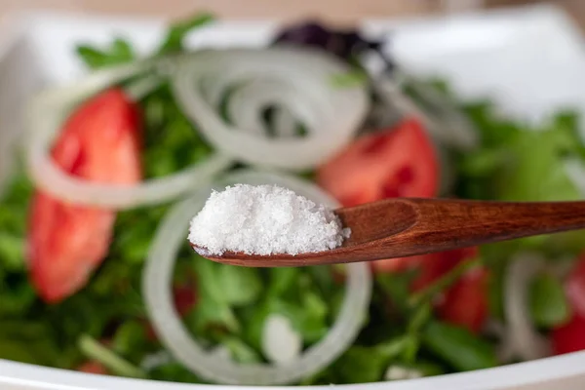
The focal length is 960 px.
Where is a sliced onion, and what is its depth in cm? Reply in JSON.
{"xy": [214, 362], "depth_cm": 23.3}
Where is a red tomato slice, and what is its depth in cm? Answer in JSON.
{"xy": [80, 225], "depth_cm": 25.8}
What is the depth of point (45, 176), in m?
0.27
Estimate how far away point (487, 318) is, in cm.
27.4
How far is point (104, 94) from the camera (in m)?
0.27
